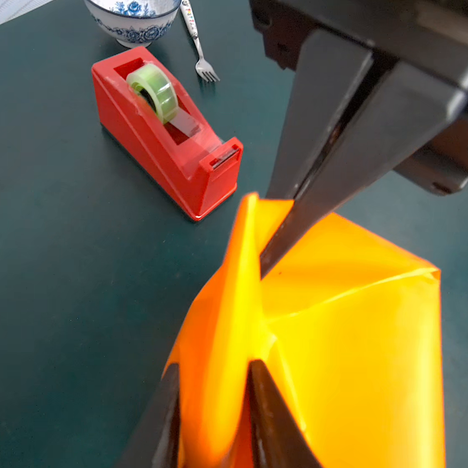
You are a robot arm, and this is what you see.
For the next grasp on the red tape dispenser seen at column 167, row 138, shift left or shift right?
Left.
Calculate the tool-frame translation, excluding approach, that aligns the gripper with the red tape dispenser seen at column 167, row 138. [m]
0.040 m to the left; 0.037 m up.
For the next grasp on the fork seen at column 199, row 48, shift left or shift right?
Left.
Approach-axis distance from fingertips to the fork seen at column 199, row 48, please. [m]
About 0.384 m.
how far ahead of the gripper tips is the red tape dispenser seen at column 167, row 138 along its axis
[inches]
About 7.3 in.
